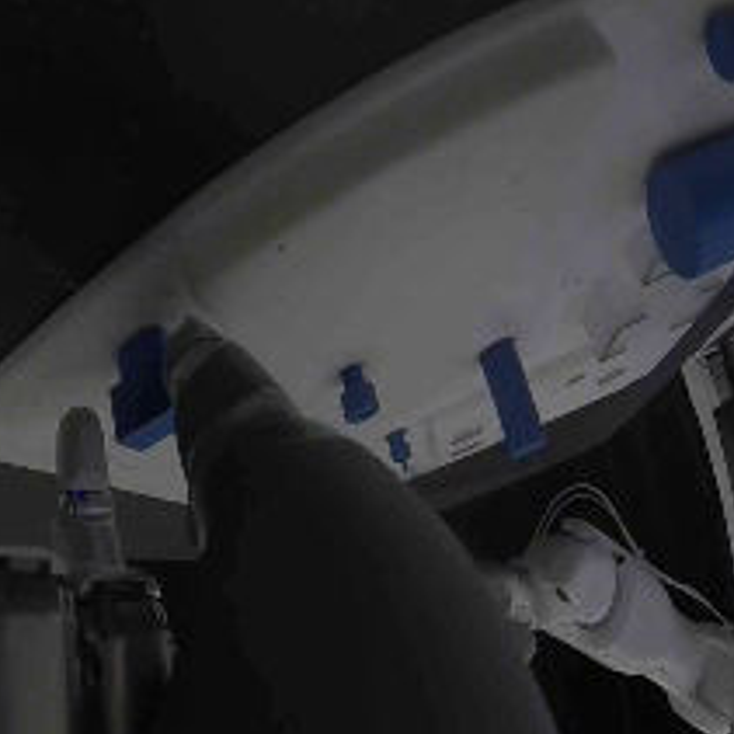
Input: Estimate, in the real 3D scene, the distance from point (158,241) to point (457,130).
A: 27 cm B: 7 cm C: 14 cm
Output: B
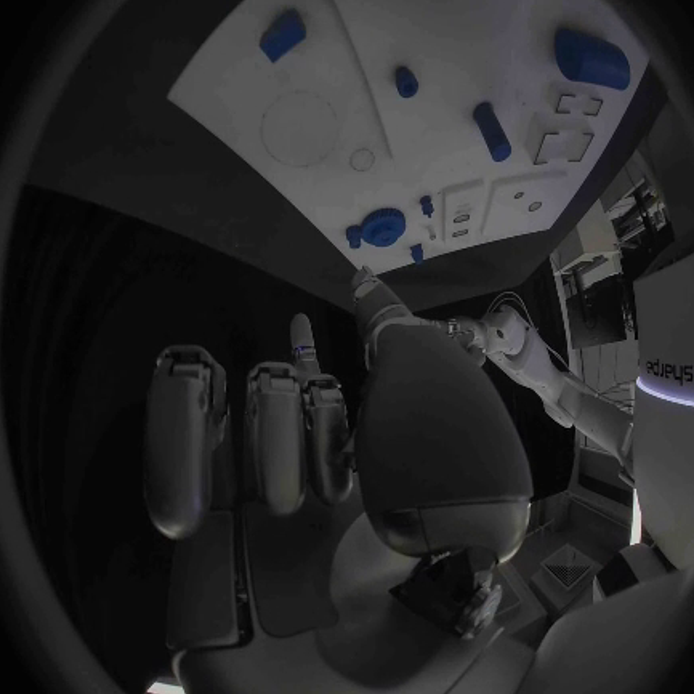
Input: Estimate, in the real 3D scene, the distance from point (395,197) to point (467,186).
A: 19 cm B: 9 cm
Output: B
